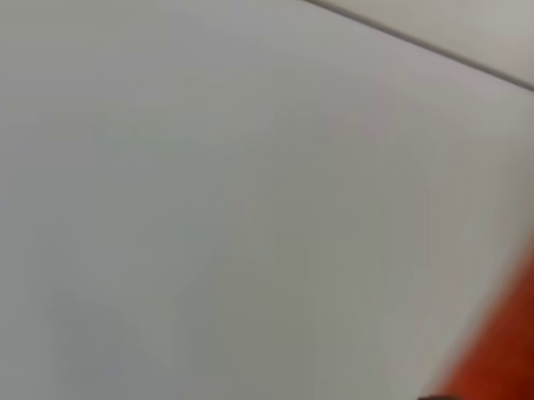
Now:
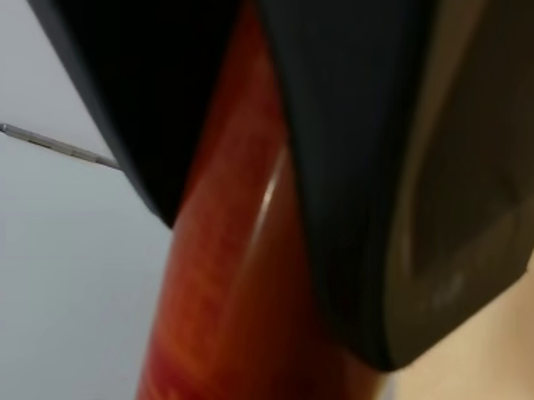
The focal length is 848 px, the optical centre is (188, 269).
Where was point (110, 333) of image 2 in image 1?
[315, 155]
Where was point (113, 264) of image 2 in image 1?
[318, 88]
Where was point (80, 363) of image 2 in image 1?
[288, 180]
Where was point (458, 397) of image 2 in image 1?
out of view
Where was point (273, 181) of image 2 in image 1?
out of view
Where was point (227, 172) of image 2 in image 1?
out of view
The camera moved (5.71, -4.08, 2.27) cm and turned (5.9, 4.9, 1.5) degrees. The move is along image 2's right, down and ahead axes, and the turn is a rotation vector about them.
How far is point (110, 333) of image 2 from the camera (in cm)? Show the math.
Match in image 1: (315, 155)
Lens distortion: small
Corrected for the turn = (315, 155) rotated by (-5.9, -4.9, -1.5) degrees = (239, 241)
Shift in x = 239 − 110 = 129 px
Pixels from centre = 239 − 188 = 51 px
Depth = (focal length × move right − pixels from centre × move ahead) ÷ shift = (848 × 5.71 − 51 × 2.27) ÷ 129 = (4842.08 − 115.77) ÷ 129 = 4726.31 ÷ 129 = 36.6 cm
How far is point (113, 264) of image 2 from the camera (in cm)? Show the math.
Match in image 1: (318, 88)
Lens distortion: small
Corrected for the turn = (318, 88) rotated by (-5.9, -4.9, -1.5) degrees = (239, 177)
Shift in x = 239 − 113 = 126 px
Pixels from centre = 239 − 188 = 51 px
Depth = (focal length × move right − pixels from centre × move ahead) ÷ shift = (848 × 5.71 − 51 × 2.27) ÷ 126 = (4842.08 − 115.77) ÷ 126 = 4726.31 ÷ 126 = 37.5 cm
